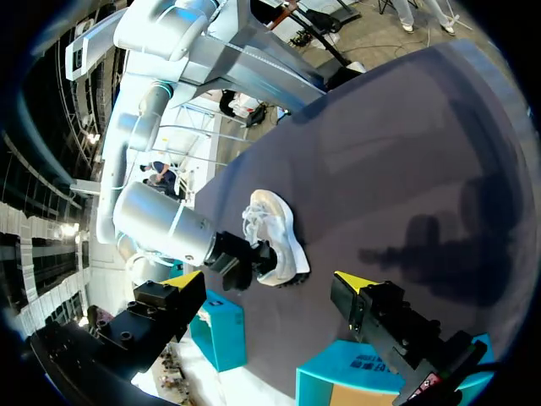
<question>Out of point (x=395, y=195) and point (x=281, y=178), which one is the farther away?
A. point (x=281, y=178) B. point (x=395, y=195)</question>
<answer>A</answer>
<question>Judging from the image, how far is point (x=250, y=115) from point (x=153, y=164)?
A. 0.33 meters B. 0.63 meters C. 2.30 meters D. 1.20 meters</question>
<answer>C</answer>
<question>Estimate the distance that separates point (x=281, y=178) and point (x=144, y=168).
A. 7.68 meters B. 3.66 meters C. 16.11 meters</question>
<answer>B</answer>
